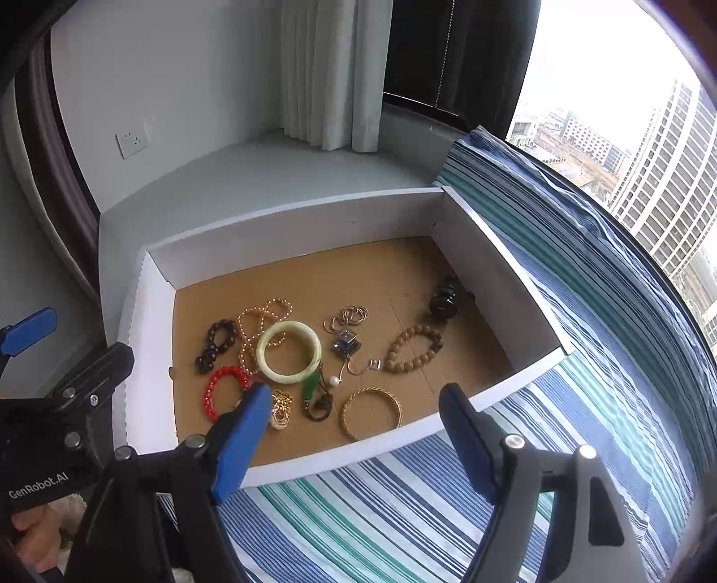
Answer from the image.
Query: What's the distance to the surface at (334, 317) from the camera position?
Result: It's about 36.2 cm away.
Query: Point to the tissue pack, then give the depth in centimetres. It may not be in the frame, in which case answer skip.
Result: skip
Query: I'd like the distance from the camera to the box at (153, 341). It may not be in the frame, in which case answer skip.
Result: Somewhere near 27.2 cm.
